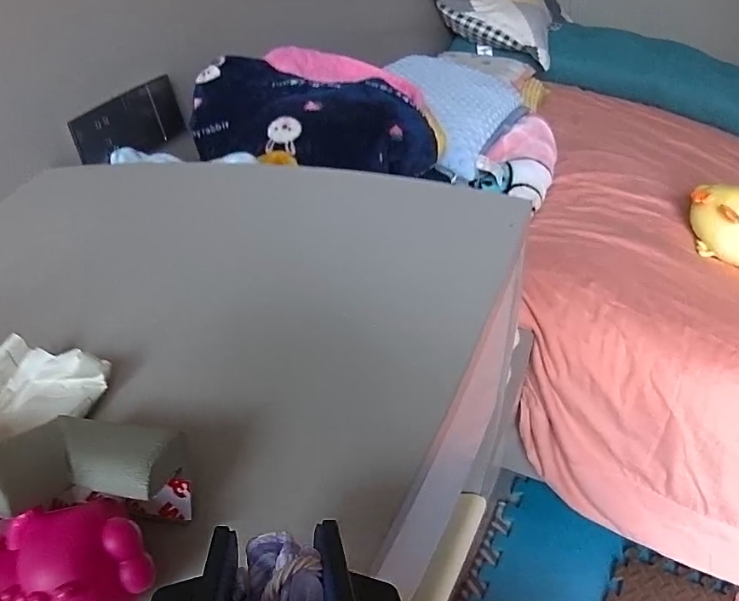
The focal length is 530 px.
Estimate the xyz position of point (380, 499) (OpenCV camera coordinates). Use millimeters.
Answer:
(5, 64, 163)

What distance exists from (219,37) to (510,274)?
2.149ft

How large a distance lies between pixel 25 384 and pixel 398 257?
190 millimetres

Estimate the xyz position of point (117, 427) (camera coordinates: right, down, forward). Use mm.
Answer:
(-81, 39, 151)

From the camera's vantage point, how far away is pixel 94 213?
364 millimetres

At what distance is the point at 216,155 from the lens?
60.5cm

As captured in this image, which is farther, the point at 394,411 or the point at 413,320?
the point at 413,320

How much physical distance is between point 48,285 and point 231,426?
0.621 ft

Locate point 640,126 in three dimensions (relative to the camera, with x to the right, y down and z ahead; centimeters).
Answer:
(78.0, -52.5, 129.4)

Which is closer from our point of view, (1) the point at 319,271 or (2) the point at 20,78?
(1) the point at 319,271

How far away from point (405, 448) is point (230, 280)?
0.451ft

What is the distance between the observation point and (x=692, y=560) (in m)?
0.736

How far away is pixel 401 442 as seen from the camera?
0.594 ft

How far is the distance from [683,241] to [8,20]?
101.8 cm

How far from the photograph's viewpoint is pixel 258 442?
0.598 feet

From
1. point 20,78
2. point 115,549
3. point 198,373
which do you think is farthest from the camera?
point 20,78

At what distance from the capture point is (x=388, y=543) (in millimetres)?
153

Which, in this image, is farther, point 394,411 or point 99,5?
point 99,5

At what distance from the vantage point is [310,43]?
0.931m

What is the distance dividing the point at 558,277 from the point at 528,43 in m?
1.154

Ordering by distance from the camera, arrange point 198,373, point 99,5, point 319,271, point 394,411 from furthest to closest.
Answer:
1. point 99,5
2. point 319,271
3. point 198,373
4. point 394,411

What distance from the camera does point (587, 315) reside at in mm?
683

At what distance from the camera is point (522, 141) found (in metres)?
0.921
